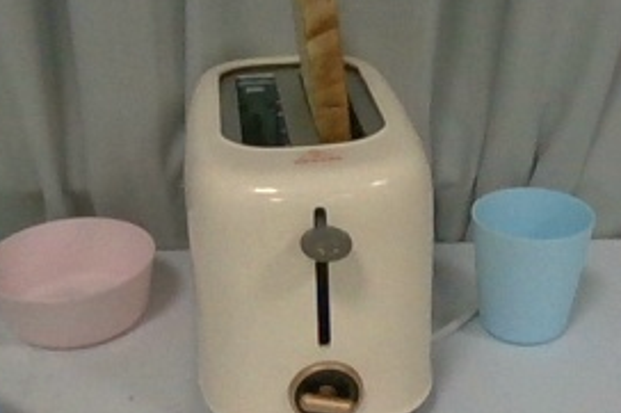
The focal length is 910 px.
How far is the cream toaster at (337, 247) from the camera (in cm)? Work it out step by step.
Physical span ≈ 12.3 cm
Endpoints: (190, 247), (430, 247)
Span in pixels = 430 − 190 = 240 px
Distance from the camera = focal length × physical span / span in pixels = 910 × 12.3 / 240 = 46.6 cm
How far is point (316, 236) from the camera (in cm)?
42.4
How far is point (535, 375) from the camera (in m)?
0.559
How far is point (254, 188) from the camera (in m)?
0.438
